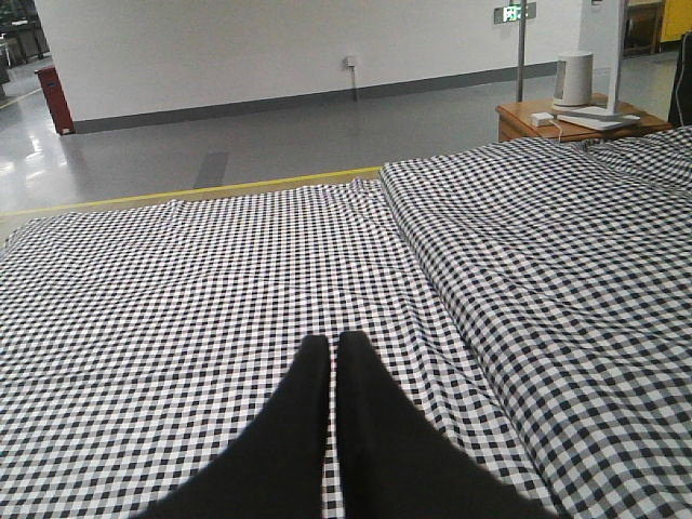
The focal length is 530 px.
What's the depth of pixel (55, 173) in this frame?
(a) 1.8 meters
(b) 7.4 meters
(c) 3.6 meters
(c) 3.6 meters
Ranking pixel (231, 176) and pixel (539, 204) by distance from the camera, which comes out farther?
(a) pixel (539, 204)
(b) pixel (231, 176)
(b) pixel (231, 176)
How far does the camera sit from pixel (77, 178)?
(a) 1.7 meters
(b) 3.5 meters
(b) 3.5 meters
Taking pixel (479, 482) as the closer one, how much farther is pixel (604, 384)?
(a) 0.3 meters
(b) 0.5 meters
(b) 0.5 meters
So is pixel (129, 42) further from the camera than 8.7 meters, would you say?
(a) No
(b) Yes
(a) No
